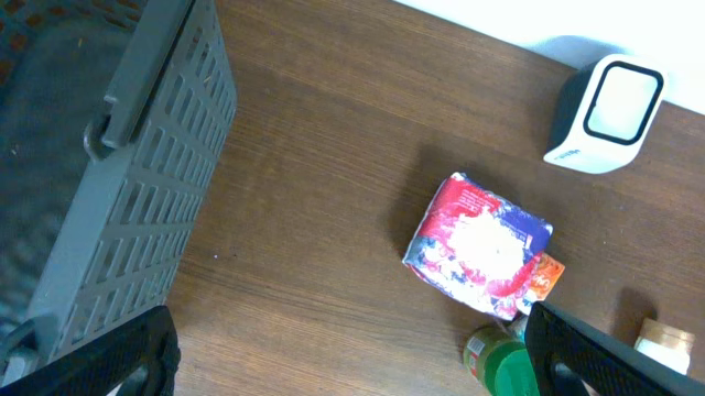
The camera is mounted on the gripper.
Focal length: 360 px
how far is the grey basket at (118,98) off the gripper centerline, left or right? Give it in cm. 12 centimeters to the left
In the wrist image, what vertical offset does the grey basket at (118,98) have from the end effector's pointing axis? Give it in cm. 4 centimeters up
